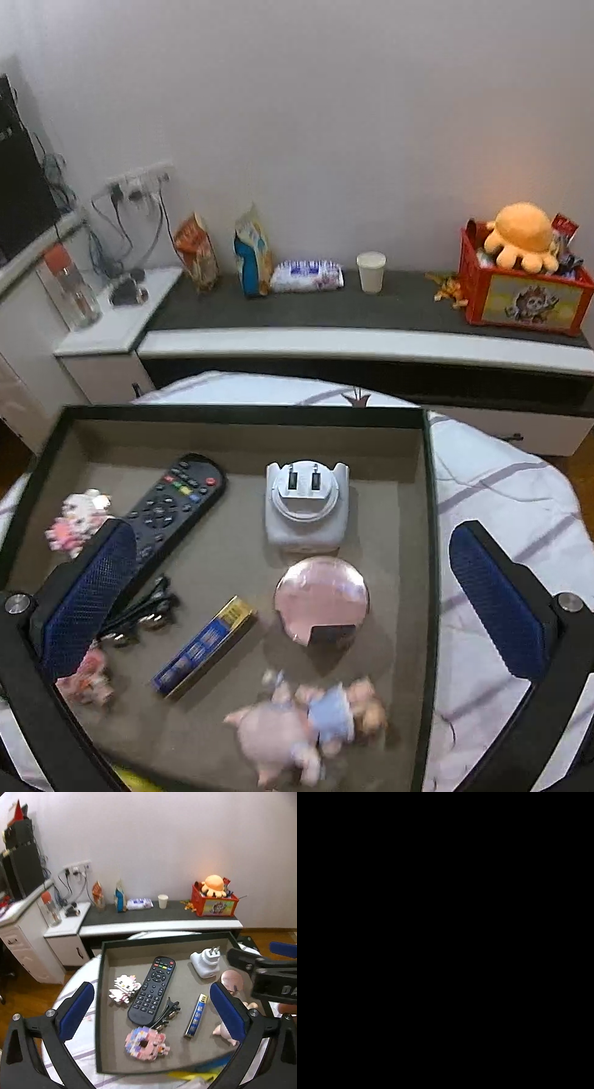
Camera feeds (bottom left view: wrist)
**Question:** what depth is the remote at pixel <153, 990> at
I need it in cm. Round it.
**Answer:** roughly 24 centimeters

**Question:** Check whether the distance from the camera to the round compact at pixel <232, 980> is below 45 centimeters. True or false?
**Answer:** true

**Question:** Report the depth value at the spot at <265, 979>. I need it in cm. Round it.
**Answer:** roughly 6 centimeters

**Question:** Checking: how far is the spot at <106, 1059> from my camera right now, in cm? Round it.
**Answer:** roughly 15 centimeters

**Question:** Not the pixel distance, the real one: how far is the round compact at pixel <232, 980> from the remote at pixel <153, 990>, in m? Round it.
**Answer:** roughly 0.14 meters

